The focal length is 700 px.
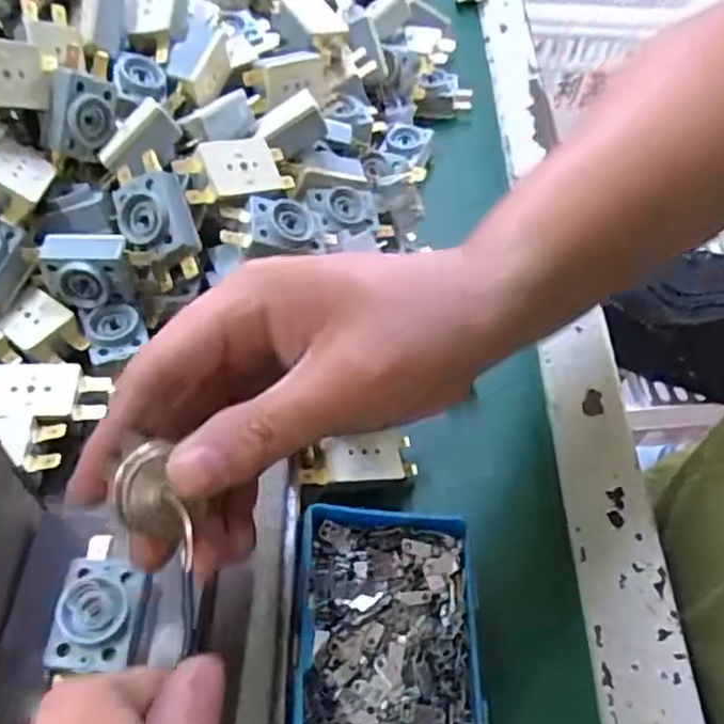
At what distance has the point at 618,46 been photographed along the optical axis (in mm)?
966

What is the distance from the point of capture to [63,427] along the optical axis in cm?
27.9

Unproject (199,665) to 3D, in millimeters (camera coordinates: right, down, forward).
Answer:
(-35, 65, 141)

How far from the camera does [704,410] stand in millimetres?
633

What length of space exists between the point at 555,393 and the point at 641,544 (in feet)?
0.286

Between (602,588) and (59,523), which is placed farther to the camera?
(602,588)

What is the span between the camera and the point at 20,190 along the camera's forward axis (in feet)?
1.021

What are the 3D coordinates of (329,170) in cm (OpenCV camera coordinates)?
(-1.9, -10.1, 38.6)

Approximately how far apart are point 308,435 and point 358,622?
0.123m

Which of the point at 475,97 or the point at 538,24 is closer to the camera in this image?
the point at 475,97

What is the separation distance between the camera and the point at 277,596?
0.862 ft

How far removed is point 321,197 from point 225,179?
6.7cm

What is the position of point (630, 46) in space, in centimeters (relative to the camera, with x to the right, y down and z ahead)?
(33.3, -39.2, 96.4)

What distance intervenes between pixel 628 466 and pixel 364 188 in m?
0.199

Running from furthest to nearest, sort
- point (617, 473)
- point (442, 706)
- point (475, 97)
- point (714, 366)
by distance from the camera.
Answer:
1. point (714, 366)
2. point (475, 97)
3. point (617, 473)
4. point (442, 706)

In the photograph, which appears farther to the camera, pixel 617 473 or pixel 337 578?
pixel 617 473

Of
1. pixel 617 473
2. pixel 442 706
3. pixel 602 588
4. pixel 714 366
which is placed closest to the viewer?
pixel 442 706

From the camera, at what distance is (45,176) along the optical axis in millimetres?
322

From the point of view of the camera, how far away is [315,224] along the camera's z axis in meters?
0.338

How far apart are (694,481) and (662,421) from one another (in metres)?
0.279

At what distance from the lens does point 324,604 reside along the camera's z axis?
28.1 cm

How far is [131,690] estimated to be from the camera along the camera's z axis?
12.8 centimetres

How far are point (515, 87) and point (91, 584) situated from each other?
1.547 feet
